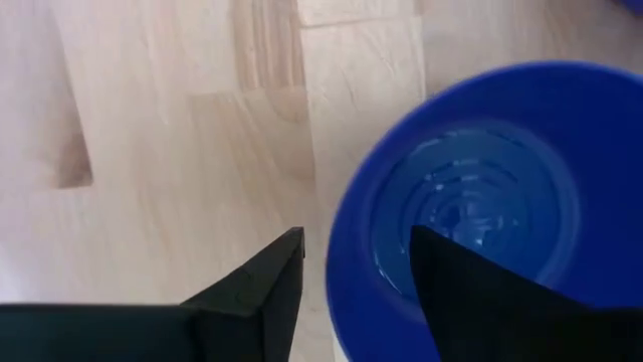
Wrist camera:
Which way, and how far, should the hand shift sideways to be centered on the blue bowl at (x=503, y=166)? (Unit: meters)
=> For the blue bowl at (x=503, y=166): 0.060 m right.
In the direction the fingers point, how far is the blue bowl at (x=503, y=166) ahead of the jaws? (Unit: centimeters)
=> About 2.5 cm along the axis.
